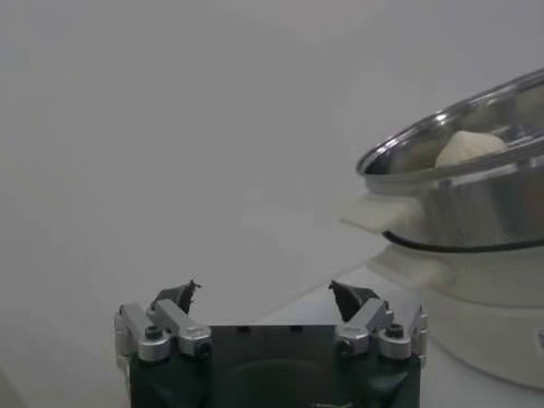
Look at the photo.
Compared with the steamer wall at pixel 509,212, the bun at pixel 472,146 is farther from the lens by 15 centimetres.
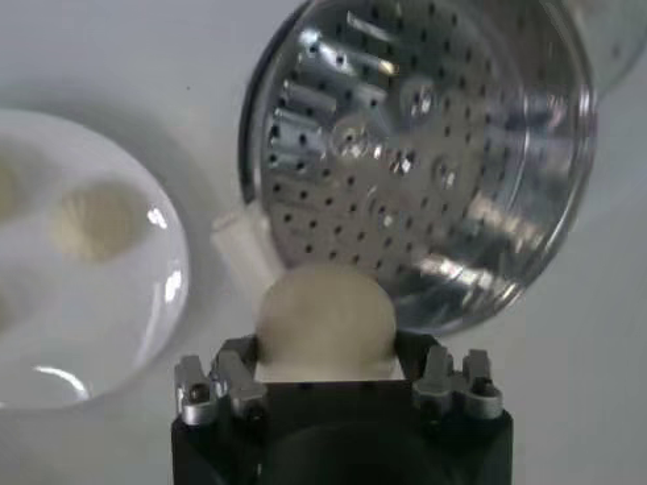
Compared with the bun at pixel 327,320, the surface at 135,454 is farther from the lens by 32 centimetres.
